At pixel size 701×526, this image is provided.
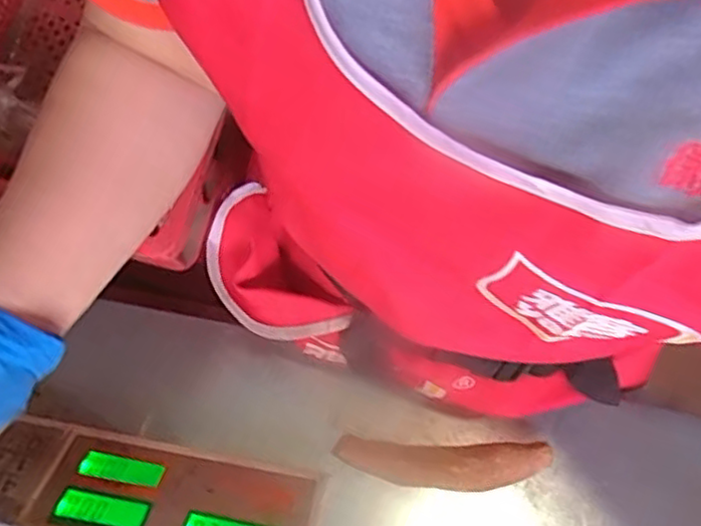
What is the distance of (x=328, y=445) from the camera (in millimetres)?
524

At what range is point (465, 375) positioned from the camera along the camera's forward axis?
428 mm

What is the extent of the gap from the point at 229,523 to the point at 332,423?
11.5cm

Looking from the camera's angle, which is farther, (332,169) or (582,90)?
(332,169)

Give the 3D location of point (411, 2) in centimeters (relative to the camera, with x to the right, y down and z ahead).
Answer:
(1.8, -7.9, 20.7)

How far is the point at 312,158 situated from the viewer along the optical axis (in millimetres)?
272

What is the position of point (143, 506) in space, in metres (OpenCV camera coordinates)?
(-0.137, 0.160, 0.448)

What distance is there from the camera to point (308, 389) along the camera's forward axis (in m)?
0.546

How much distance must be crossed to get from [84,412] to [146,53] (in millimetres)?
279

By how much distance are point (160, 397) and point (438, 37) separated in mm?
404

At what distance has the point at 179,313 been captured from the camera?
0.562 meters

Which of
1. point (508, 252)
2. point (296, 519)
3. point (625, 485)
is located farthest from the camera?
point (625, 485)

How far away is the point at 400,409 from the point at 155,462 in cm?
18.8

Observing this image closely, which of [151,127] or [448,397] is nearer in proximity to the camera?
[151,127]

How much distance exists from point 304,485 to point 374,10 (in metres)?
0.359

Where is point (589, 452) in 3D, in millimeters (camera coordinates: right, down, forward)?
(184, 146, 526)

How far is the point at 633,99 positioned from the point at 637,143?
0.014 m

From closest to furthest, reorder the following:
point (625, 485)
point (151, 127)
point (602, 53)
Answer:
1. point (602, 53)
2. point (151, 127)
3. point (625, 485)

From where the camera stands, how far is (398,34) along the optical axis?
8.41 inches

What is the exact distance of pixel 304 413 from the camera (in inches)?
21.07

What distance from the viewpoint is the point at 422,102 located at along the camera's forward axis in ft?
0.739

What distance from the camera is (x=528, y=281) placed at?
258 millimetres

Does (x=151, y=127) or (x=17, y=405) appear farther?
(x=151, y=127)
